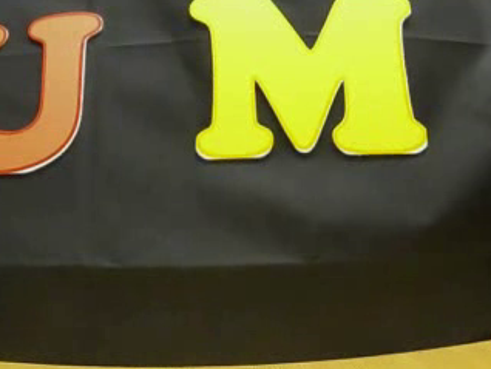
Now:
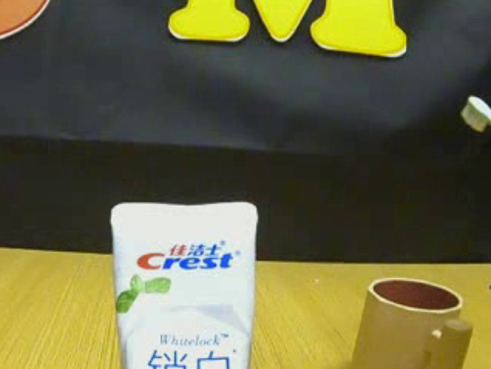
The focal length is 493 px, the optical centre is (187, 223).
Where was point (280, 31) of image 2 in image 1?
[303, 142]
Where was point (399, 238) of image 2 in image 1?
[436, 326]
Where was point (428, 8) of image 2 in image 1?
[444, 94]
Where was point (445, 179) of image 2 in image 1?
[476, 267]
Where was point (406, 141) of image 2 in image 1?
[436, 238]
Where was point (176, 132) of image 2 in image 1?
[214, 249]
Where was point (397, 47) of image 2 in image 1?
[418, 142]
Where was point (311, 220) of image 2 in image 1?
[350, 320]
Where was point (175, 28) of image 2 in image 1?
[202, 149]
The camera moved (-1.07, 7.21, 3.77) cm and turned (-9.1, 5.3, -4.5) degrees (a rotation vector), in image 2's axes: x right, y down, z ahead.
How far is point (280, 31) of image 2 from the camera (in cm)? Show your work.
Same point in image 1: (303, 142)
Lens distortion: too large to triangulate
Estimated depth ≈ 63.6 cm
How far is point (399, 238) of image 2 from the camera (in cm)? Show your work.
Same point in image 1: (436, 326)
Lens distortion: too large to triangulate
Estimated depth ≈ 72.0 cm
